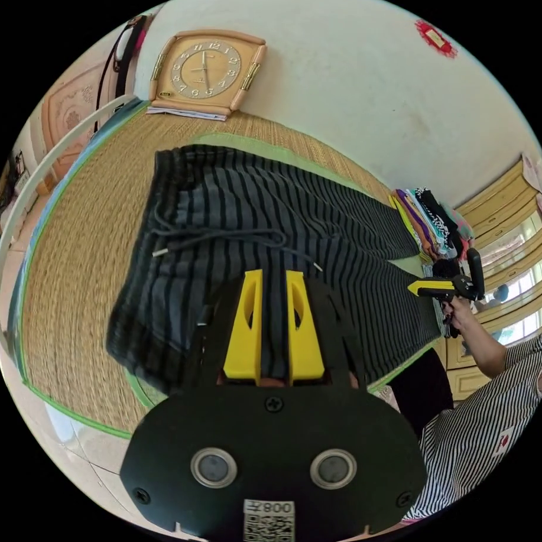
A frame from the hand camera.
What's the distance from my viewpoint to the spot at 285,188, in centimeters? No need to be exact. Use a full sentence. Along the camera's viewing axis, the spot at 285,188 is 36 centimeters out.
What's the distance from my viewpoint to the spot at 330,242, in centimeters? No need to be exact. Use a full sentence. Along the camera's viewing axis, the spot at 330,242 is 34 centimeters out.
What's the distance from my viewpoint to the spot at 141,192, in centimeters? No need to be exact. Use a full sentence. Along the camera's viewing axis, the spot at 141,192 is 26 centimeters out.
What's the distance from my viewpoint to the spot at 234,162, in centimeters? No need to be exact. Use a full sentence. Along the camera's viewing axis, the spot at 234,162 is 34 centimeters out.
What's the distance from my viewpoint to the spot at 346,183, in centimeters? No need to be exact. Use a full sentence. Along the camera's viewing axis, the spot at 346,183 is 62 centimeters out.
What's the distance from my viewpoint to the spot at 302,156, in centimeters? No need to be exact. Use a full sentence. Along the camera's viewing axis, the spot at 302,156 is 55 centimeters out.
